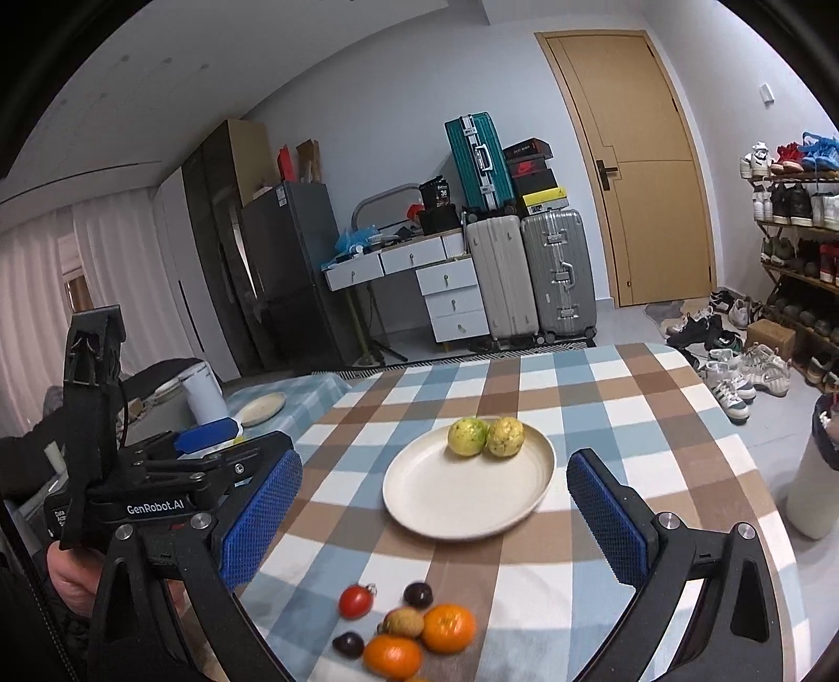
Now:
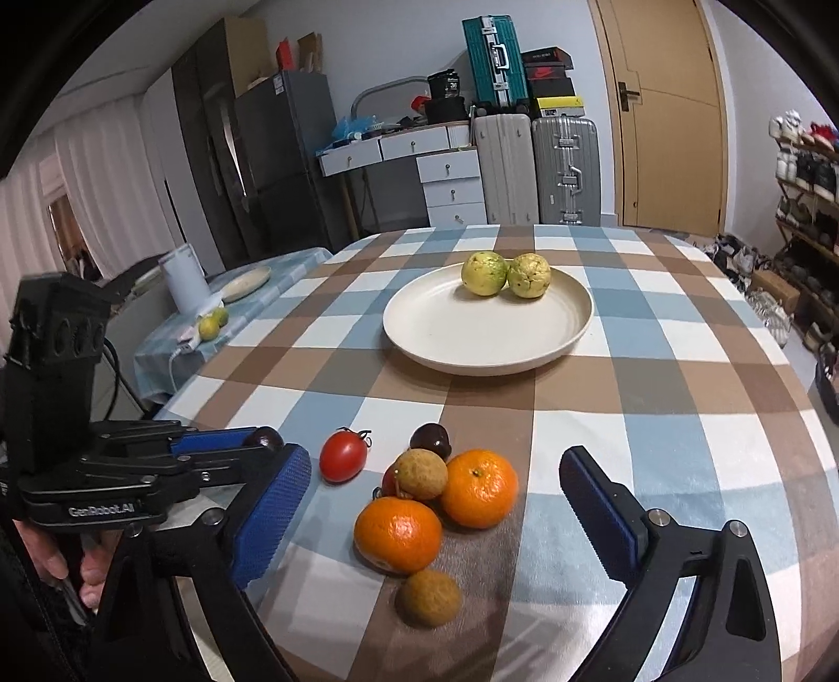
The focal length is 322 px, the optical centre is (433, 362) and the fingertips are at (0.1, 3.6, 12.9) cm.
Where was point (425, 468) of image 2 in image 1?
[406, 622]
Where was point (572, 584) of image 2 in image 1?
out of view
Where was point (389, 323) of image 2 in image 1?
[387, 494]
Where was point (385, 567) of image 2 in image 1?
[385, 675]
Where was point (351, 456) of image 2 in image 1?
[361, 602]
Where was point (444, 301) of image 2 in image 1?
[434, 464]
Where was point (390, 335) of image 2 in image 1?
[388, 506]
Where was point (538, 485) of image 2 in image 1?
[496, 623]
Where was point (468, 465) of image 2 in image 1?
[438, 616]
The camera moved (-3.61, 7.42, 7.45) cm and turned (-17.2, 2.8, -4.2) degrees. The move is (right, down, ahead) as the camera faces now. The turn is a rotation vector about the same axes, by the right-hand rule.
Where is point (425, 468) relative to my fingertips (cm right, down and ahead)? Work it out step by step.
In image 1: (406, 622)
Lens distortion: too large to triangulate
Depth ~ 14.8 cm
Right of the camera ~ -0.4 cm
Down from the camera ~ 5.1 cm
Offset = (right, down, depth) - fingertips = (-0.4, 5.1, 14.8) - (0.1, 3.6, 12.9) = (-0.5, 1.5, 1.9) cm
Between the fingers? no
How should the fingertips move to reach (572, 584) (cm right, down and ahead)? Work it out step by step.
In image 1: out of view, so can't triangulate
Depth ~ 12.4 cm
Right of the camera ~ 7.1 cm
Down from the camera ~ 11.3 cm
Offset = (right, down, depth) - fingertips = (7.1, 11.3, 12.4) - (0.1, 3.6, 12.9) = (7.0, 7.7, -0.5) cm
Between the fingers? no
